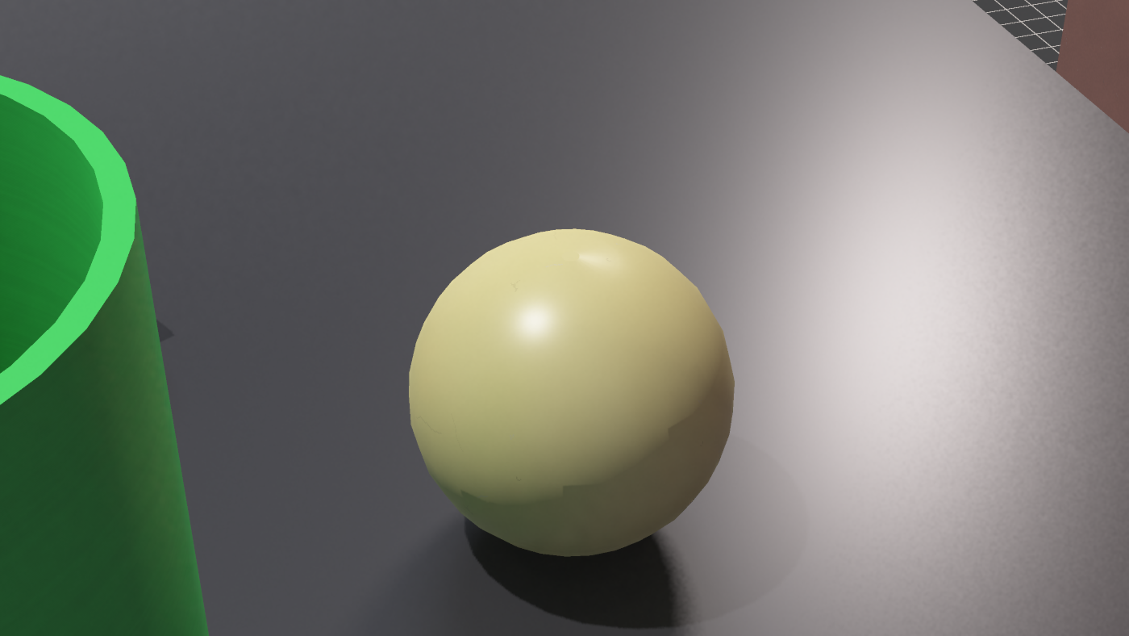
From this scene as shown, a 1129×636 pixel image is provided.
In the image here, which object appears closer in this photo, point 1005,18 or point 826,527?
point 826,527

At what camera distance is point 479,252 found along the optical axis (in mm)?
335

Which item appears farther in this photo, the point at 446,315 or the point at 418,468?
the point at 418,468

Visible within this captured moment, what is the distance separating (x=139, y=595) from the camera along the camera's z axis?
0.174m

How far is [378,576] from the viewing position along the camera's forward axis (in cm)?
26.6

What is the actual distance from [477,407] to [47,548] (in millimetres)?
92

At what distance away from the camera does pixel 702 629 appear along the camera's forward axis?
0.257m

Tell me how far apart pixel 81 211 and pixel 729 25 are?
0.243 metres

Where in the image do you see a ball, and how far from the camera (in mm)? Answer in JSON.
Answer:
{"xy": [571, 392], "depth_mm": 240}

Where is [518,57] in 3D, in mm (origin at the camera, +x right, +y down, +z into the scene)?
(-10, -56, 396)

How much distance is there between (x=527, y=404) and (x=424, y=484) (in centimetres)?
4.7

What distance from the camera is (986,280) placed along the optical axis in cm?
32.6

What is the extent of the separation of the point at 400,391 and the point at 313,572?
4.4 centimetres

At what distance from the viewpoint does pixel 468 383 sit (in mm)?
244

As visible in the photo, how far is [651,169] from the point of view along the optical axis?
0.358 m

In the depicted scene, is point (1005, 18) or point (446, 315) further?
point (1005, 18)

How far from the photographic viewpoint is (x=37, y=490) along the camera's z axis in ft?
0.506

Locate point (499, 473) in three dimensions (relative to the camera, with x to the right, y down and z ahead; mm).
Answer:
(-9, 21, 244)
